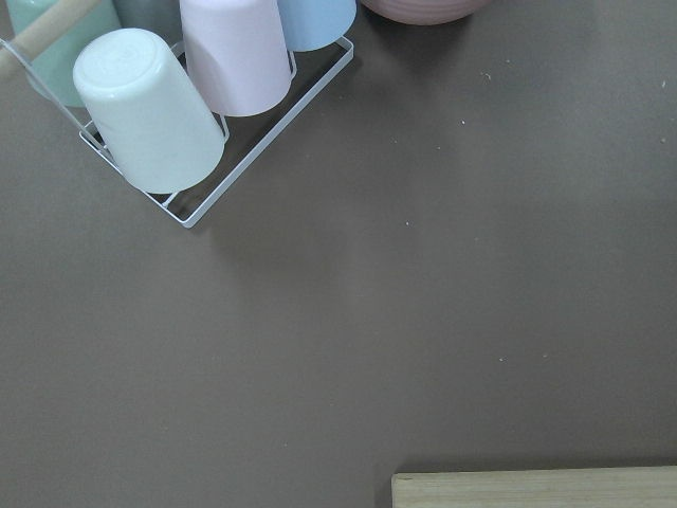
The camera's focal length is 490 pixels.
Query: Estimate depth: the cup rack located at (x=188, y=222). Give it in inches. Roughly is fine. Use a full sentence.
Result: Measured from the camera, the cup rack located at (x=188, y=222) is 15 inches away.
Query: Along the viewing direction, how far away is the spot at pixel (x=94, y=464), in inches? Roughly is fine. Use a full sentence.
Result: The range from the camera to the spot at pixel (x=94, y=464) is 14 inches.
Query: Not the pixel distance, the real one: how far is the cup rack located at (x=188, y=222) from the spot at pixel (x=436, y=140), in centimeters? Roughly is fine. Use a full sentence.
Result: The estimated distance from the spot at pixel (x=436, y=140) to the cup rack located at (x=188, y=222) is 21 centimeters.
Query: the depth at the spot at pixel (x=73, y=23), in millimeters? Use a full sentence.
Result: The range from the camera to the spot at pixel (x=73, y=23) is 265 millimeters.
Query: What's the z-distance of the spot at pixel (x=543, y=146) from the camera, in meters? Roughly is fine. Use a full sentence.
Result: The spot at pixel (x=543, y=146) is at a depth of 0.40 meters.
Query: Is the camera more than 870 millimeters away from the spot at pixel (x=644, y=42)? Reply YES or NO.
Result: NO
